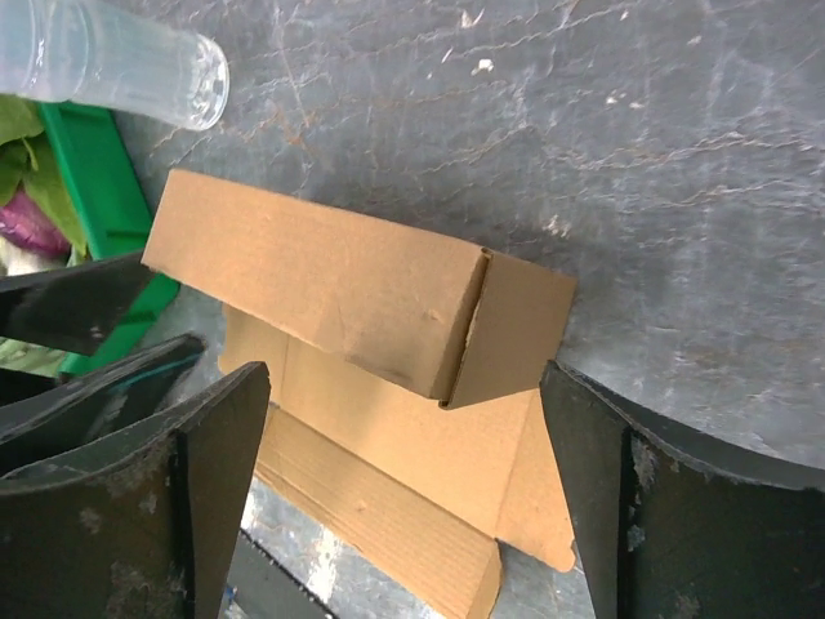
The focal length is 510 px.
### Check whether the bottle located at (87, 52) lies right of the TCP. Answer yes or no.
No

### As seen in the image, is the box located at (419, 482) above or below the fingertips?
Below

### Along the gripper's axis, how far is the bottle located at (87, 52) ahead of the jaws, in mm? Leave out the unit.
207

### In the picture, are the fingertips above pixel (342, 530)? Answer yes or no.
Yes

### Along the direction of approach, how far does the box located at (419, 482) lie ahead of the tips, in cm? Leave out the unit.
2.6

